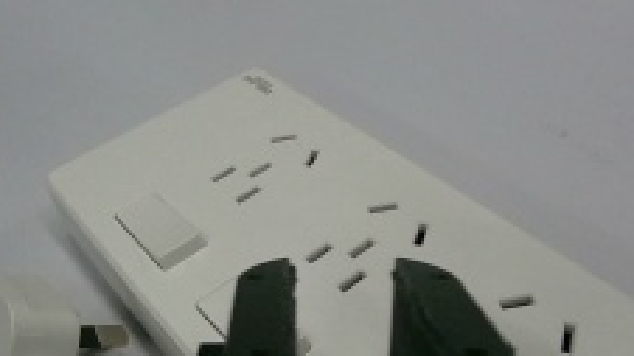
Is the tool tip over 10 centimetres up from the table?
No.

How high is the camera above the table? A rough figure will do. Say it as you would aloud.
Fourteen centimetres.

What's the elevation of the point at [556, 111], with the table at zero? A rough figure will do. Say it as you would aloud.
Zero centimetres.

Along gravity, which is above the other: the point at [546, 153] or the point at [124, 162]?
The point at [124, 162].

